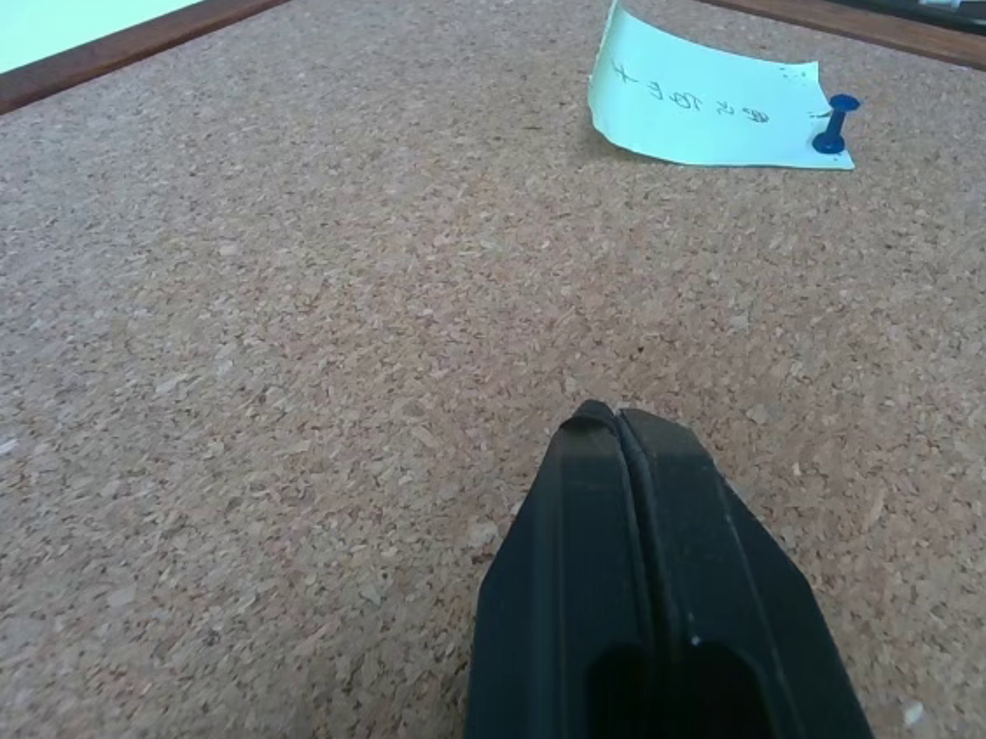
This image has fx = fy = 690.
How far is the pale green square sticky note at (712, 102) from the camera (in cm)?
17.6
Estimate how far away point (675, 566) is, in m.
0.063
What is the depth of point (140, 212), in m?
0.150
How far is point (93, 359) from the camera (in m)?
0.120
